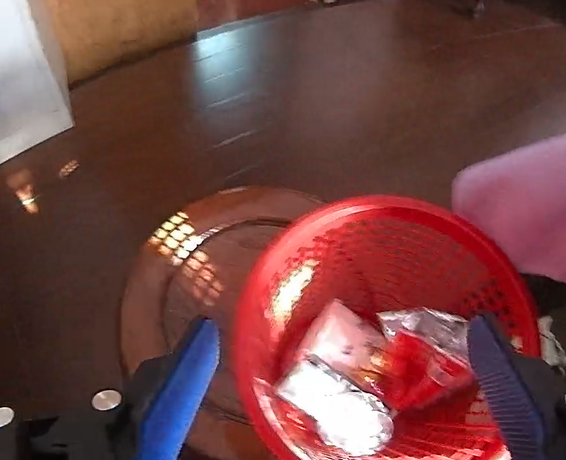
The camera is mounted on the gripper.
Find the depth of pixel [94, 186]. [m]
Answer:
Roughly 0.915 m.
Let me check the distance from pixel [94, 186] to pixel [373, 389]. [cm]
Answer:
Roughly 84.6 cm.
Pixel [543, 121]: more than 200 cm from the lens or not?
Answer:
no
